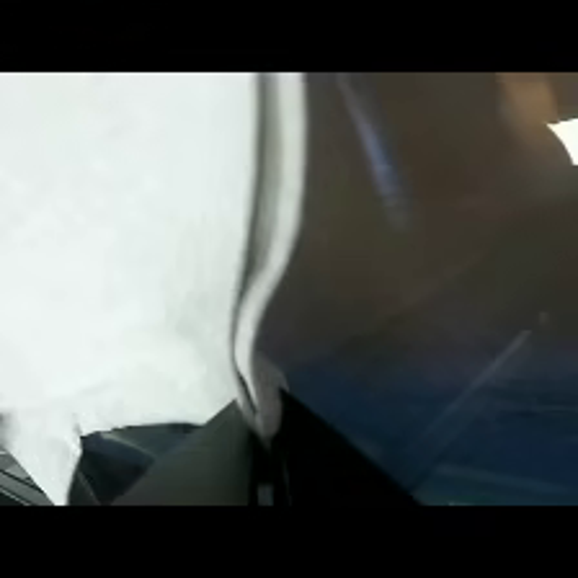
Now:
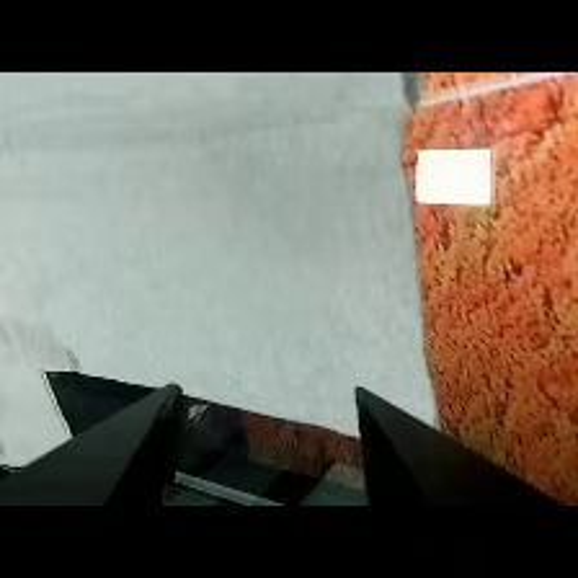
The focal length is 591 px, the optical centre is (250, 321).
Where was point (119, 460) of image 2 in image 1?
on the gripper
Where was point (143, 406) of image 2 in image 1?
on the gripper
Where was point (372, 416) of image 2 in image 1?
on the gripper
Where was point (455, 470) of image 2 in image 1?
on the gripper
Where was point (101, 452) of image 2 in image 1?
on the gripper
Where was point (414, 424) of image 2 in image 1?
on the gripper
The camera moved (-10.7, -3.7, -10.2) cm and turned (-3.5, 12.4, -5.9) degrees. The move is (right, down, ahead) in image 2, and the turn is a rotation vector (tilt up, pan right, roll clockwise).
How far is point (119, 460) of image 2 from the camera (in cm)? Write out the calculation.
Same point in image 1: it moves with the camera, so can't triangulate
Depth by eye ≈ 14.1 cm
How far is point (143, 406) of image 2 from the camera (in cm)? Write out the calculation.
Same point in image 1: it moves with the camera, so can't triangulate
Depth by eye ≈ 17.3 cm
